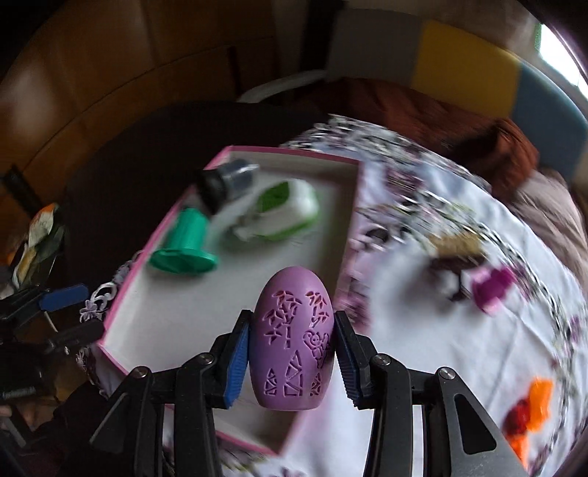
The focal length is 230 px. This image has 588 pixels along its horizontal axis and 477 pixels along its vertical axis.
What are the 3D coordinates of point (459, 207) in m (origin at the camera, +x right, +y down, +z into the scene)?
(0.234, -0.069, 0.249)

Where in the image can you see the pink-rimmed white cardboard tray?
(342, 235)

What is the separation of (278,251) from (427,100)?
28.28 inches

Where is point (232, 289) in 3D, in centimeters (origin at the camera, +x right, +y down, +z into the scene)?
(-5.5, 3.0, 20.0)

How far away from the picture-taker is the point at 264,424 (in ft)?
0.448

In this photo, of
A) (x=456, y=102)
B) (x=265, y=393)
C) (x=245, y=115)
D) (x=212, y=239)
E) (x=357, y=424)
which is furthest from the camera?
(x=456, y=102)

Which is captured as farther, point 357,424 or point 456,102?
point 456,102

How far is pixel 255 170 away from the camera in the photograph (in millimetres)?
246

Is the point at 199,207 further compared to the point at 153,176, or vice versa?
the point at 153,176

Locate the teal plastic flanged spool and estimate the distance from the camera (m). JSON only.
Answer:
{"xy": [186, 244], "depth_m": 0.187}

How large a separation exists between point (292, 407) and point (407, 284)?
160 mm

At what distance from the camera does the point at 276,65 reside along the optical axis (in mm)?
1037

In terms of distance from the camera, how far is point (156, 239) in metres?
0.207

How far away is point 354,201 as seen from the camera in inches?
8.83

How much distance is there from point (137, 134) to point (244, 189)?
0.537 m

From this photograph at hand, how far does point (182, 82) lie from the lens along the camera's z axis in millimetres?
699

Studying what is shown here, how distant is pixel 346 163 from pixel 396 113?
1.339 feet

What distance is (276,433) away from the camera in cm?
13.2

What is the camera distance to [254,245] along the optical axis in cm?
22.4
